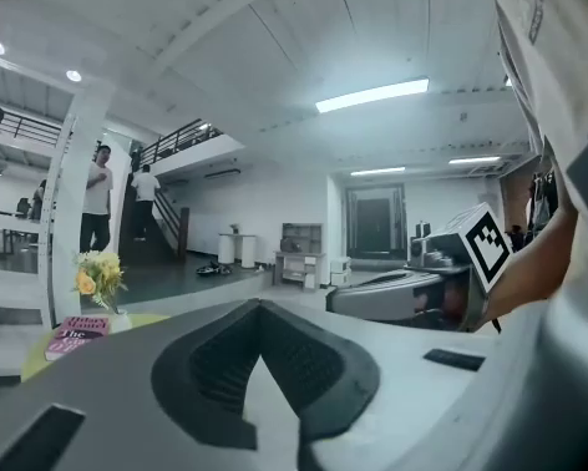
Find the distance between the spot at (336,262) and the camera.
About 13.3 feet
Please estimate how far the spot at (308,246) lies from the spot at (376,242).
About 10.6 feet
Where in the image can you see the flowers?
(96,277)
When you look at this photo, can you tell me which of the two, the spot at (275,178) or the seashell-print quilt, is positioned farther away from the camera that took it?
No seashell-print quilt in view
